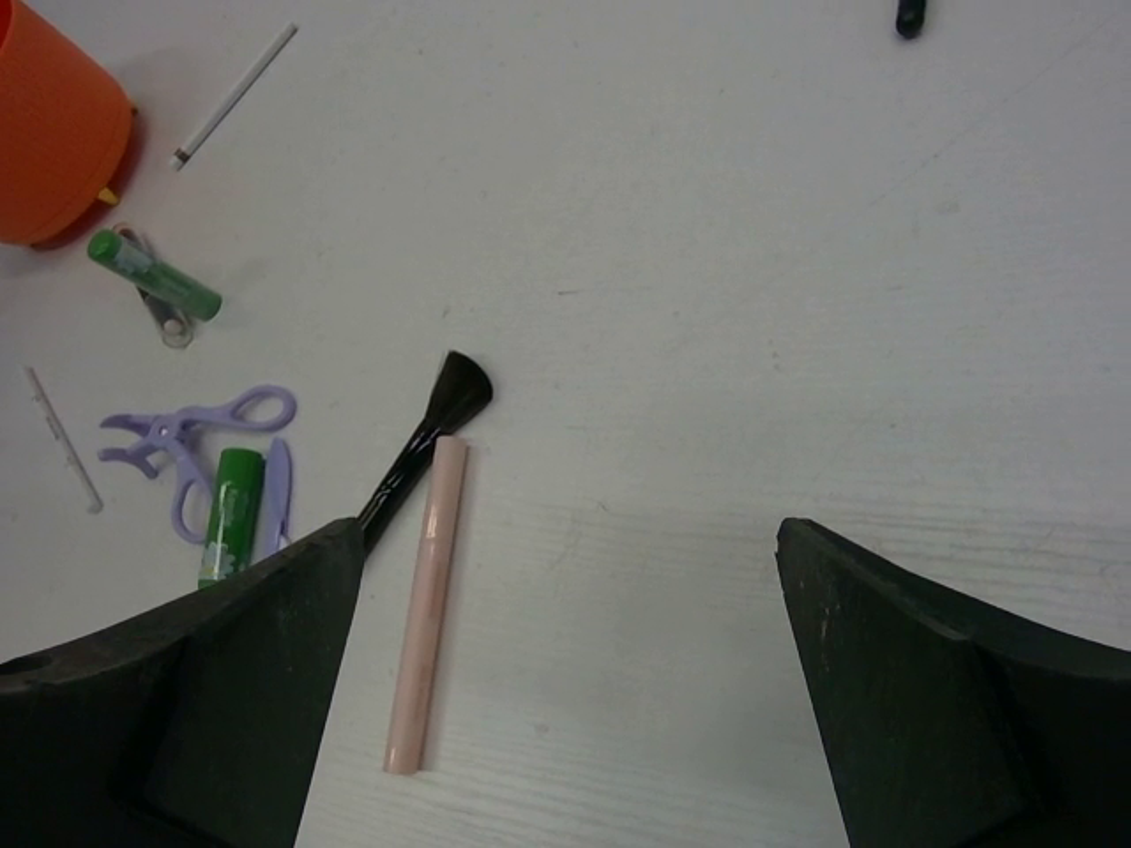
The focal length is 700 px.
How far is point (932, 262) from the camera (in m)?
0.244
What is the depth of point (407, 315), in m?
0.335
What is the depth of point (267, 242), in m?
0.399
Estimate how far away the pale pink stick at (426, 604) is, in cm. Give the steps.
Real size ≈ 12.7 cm
Endpoints: (401, 772), (452, 437)
Size in pixels = √((452 - 401)² + (772 - 437)²) = 339 px
Distance = focal length × real size / size in pixels = 700 × 12.7 / 339 = 26.2 cm
